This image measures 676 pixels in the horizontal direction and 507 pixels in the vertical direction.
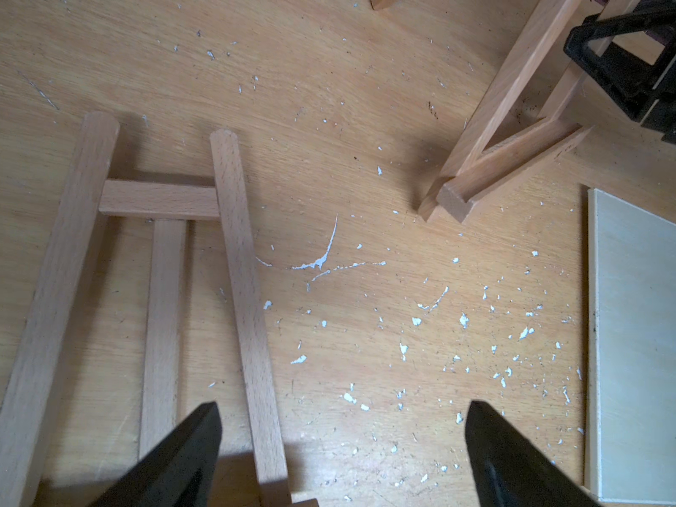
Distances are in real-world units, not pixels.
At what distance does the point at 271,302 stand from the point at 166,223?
8.7 centimetres

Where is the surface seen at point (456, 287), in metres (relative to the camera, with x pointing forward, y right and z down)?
(0.269, 0.112, 0.030)

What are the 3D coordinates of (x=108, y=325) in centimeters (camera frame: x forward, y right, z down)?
(18.2, -14.8, 4.3)

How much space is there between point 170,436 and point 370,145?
0.248 metres

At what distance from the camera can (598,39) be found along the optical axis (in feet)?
0.718

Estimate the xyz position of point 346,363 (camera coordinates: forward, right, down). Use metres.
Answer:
(0.226, 0.007, 0.083)

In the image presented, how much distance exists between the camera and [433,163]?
284mm

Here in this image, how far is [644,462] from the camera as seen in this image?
301 millimetres

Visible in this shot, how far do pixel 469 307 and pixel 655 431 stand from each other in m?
0.268

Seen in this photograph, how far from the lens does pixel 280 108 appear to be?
24.4cm

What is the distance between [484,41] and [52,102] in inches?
16.40

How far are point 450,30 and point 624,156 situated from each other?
293 millimetres

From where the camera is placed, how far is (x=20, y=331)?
0.553 ft

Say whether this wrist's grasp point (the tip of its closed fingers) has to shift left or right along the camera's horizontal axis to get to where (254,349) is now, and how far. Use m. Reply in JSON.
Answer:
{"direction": "left", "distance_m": 0.053}

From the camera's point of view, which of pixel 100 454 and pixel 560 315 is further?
pixel 560 315

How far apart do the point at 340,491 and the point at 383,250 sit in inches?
6.98

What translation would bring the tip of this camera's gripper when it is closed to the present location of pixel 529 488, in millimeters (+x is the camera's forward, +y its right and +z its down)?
(-31, 44, -2)

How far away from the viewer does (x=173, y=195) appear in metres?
0.178

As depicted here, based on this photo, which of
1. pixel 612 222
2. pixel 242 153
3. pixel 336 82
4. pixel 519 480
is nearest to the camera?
pixel 519 480

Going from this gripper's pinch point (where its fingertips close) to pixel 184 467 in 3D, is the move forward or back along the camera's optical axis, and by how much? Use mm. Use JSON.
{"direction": "back", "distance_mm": 21}

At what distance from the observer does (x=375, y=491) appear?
21.7cm

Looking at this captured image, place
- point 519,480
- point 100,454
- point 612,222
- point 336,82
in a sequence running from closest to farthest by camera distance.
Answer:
point 519,480
point 100,454
point 336,82
point 612,222

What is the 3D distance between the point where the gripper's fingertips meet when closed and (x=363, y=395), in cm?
14.4

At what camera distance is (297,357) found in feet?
0.706

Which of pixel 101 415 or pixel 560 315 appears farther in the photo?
pixel 560 315

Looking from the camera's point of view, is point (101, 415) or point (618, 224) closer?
point (101, 415)

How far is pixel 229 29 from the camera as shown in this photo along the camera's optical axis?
241 millimetres
